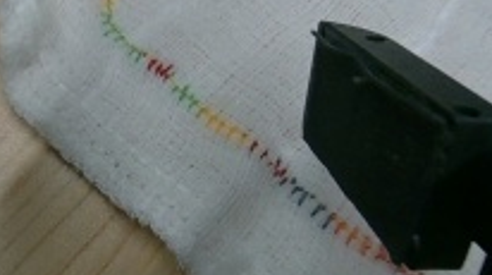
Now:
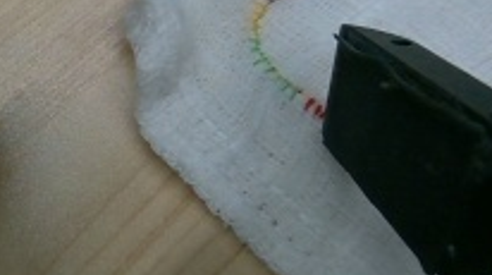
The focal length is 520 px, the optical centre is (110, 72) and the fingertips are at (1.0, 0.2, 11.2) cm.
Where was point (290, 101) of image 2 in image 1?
[135, 63]
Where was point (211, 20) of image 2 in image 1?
[71, 0]
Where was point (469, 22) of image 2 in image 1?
out of view
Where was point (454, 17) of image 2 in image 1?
out of view
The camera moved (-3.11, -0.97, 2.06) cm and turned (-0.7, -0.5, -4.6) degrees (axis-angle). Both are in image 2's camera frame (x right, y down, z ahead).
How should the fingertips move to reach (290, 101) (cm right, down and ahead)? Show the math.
In image 1: (135, 63)
Lens distortion: small
Corrected for the turn = (135, 63) rotated by (0.7, 0.5, 4.6) degrees = (140, 59)
Shift in x = 140 - 290 = -150 px
Pixels from centre = 140 - 110 = 30 px
Depth = (focal length × move right - pixels from centre × move ahead) / shift = (520 × (-3.11) - 30 × 2.06) / (-150) = (-1617.2 - 61.8) / (-150) = -1679 / (-150) = 11.2 cm
Right of the camera = (x - centre x) × depth / focal length = (290 - 110) × 11.2 / 520 = 3.9 cm
Down from the camera = (y - centre y) × depth / focal length = (101 - 72) × 11.2 / 520 = 0.6 cm
Offset = (right, down, depth) - fingertips = (3.9, 0.6, 11.2) - (1.0, 0.2, 11.2) = (2.9, 0.4, 0.0) cm
Between the fingers? maybe
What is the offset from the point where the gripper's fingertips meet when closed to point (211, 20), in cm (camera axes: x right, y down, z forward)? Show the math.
In image 1: (71, 0)
Lens distortion: small
Corrected for the turn = (71, 0) rotated by (0.7, 0.5, 4.6) degrees = (82, -9)
Shift in x = 82 - 211 = -129 px
Pixels from centre = 82 - 110 = -28 px
Depth = (focal length × move right - pixels from centre × move ahead) / shift = (520 × (-3.11) - (-28) × 2.06) / (-129) = (-1617.2 - (-57.68)) / (-129) = -1559.52 / (-129) = 12.1 cm
Right of the camera = (x - centre x) × depth / focal length = (211 - 110) × 12.1 / 520 = 2.4 cm
Down from the camera = (y - centre y) × depth / focal length = (20 - 72) × 12.1 / 520 = -1.2 cm
Offset = (right, down, depth) - fingertips = (2.4, -1.2, 12.1) - (1.0, 0.2, 11.2) = (1.4, -1.4, 0.9) cm
Between the fingers? maybe
